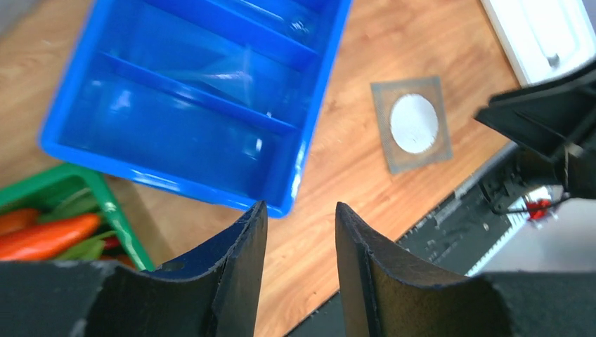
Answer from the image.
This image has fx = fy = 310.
[request] Is the blue divided bin at (183, 115) neither right of the centre nor in the exact middle of the photo?
[reply] yes
[request] Would you need to add to the white disc's x-coordinate to reach the centre's x?
[reply] no
